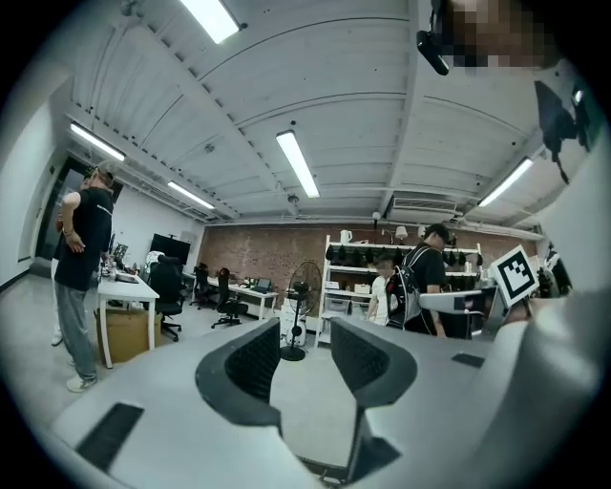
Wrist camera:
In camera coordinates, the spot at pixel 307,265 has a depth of 131 in.
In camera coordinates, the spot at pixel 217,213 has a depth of 172 in.
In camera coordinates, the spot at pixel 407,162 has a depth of 70 in.
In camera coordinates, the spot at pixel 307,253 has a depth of 139 in.
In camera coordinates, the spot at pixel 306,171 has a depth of 74 in.
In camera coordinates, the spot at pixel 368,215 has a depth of 138 in.
